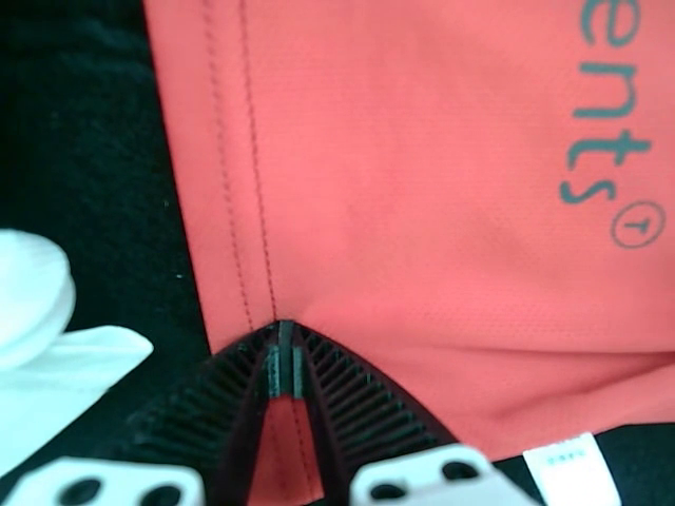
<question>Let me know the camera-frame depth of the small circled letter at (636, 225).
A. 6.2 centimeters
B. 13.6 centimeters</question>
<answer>B.</answer>
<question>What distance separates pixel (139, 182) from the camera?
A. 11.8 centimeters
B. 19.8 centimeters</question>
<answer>A.</answer>
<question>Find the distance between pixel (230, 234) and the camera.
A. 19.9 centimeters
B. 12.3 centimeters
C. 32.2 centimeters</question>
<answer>B.</answer>
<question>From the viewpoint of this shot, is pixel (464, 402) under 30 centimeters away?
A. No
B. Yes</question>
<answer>B.</answer>
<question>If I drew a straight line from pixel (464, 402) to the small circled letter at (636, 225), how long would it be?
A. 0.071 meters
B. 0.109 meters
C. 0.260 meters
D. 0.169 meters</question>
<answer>A.</answer>
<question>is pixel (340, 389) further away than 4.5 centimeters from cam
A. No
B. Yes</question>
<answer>B.</answer>
